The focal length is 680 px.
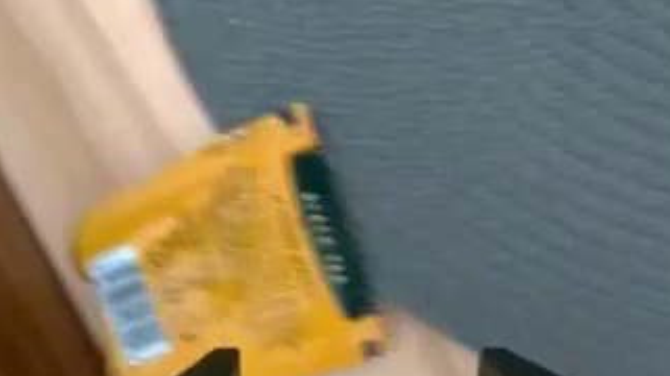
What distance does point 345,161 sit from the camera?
169 millimetres

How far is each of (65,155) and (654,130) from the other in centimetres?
14.8

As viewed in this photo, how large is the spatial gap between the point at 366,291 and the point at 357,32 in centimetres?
6.3

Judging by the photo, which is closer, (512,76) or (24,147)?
(512,76)

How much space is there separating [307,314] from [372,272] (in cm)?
1.9

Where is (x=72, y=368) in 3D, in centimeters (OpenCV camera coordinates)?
(-6.8, 4.7, 16.8)

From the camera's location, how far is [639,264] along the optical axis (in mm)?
157

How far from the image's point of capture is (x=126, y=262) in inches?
6.53

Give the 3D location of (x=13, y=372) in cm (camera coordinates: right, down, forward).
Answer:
(-7.5, 4.3, 15.0)

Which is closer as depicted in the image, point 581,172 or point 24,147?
point 581,172

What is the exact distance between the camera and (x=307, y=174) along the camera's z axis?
16.7 cm

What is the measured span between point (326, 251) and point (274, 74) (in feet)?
0.15

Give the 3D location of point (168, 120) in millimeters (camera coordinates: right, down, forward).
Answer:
(-44, -17, 179)

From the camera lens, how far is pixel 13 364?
15.1 centimetres

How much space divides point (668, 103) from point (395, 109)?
0.06 metres

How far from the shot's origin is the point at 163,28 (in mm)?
178

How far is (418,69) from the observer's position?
0.539ft

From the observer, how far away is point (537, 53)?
0.16 metres

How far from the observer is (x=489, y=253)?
163mm

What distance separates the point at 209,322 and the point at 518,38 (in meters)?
0.10
